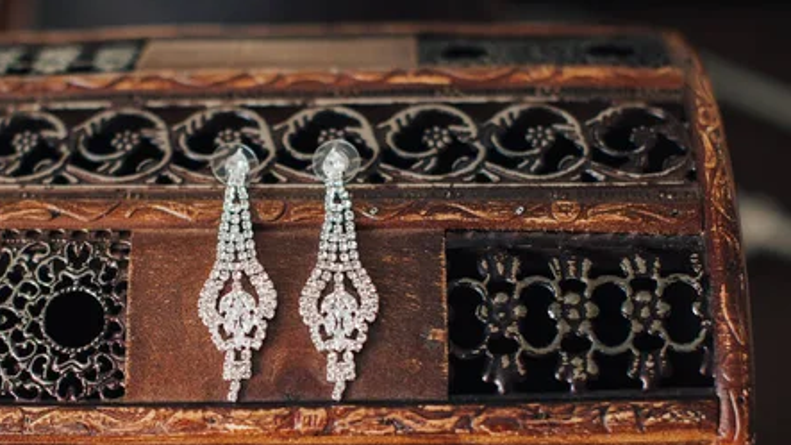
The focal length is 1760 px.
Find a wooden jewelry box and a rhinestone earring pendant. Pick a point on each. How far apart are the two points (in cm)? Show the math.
Wooden jewelry box: pixel (116, 385), depth ≈ 40.0 cm
Rhinestone earring pendant: pixel (338, 274), depth ≈ 40.1 cm
Gap in the image plane ≈ 5.6 cm
Depth gap = 40.1 - 40.0 = 0.1 cm
Straight-line distance = √(gap in the image plane² + depth gap²) = √(5.6² + 0.1²) = 5.6 cm
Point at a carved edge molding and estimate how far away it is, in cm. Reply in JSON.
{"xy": [272, 420], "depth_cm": 39.4}
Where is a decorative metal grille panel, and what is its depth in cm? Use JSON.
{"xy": [284, 142], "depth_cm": 42.2}
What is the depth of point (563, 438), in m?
0.391
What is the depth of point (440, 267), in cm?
40.1
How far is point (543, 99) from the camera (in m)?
0.427
